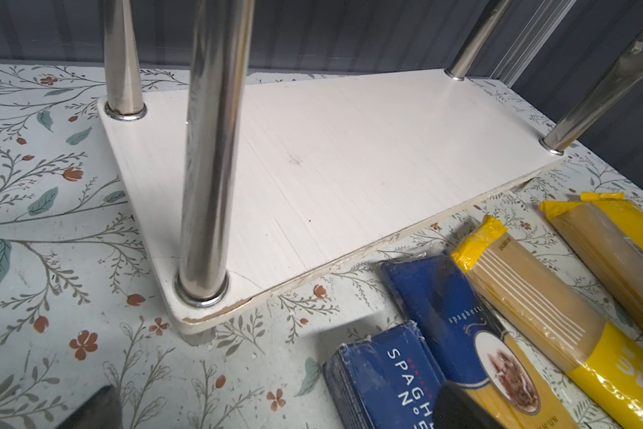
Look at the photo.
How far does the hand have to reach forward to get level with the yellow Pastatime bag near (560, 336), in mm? 138 millimeters
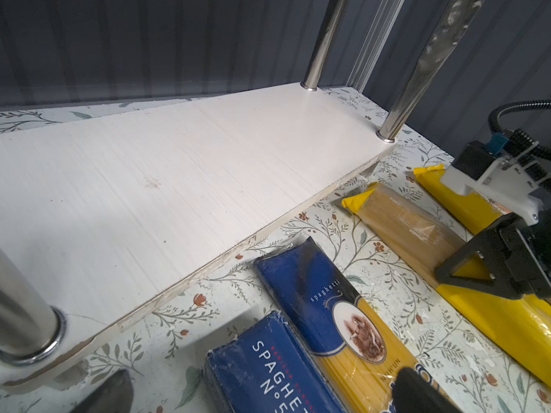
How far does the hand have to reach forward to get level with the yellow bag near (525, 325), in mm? 138 millimeters
